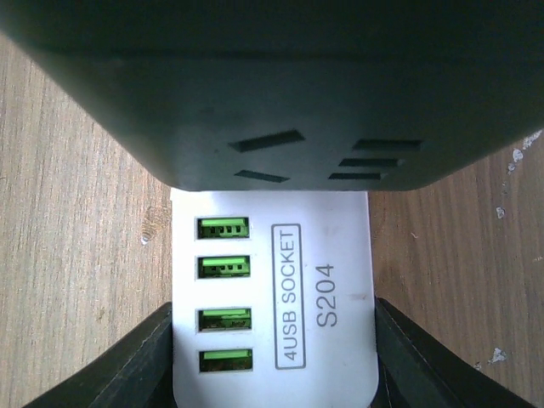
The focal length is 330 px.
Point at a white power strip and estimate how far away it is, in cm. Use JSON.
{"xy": [273, 297], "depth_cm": 7.8}
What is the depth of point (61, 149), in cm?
11.0
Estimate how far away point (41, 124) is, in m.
0.110
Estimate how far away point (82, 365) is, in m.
0.102
